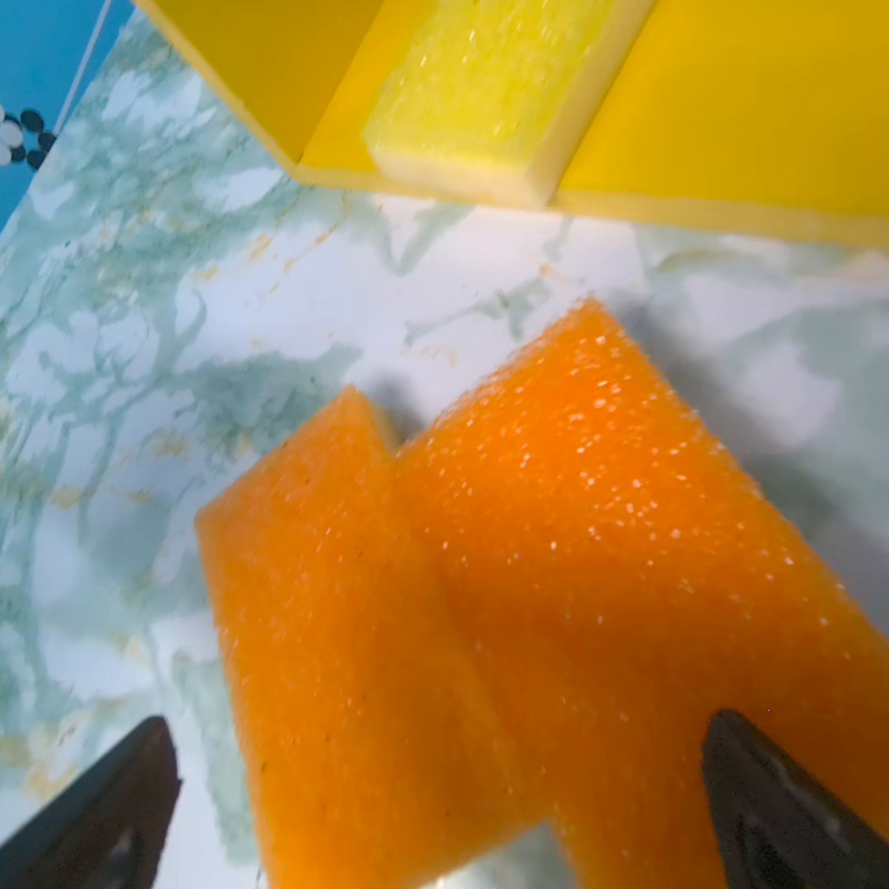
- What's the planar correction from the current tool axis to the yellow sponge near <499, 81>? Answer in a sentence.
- Shift 2.3 cm to the right and 10.5 cm up.
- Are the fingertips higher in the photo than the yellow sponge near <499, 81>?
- No.
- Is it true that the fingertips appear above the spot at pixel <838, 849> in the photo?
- Yes.
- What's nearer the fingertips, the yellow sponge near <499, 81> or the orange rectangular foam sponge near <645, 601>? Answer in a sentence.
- The orange rectangular foam sponge, it's closer.
